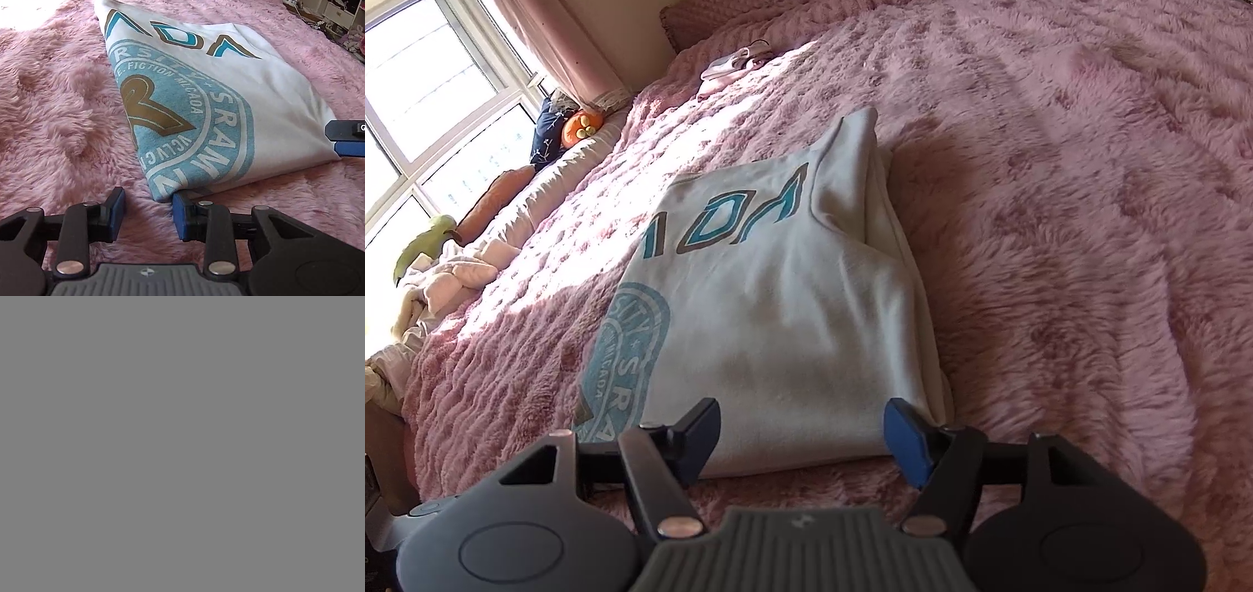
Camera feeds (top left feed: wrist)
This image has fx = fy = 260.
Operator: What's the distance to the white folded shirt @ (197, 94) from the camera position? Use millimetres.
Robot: 209 millimeters
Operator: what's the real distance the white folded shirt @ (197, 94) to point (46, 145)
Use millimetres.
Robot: 124 millimeters
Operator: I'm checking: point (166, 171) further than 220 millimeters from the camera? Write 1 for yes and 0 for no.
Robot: 0
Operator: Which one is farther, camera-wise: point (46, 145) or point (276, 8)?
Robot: point (276, 8)
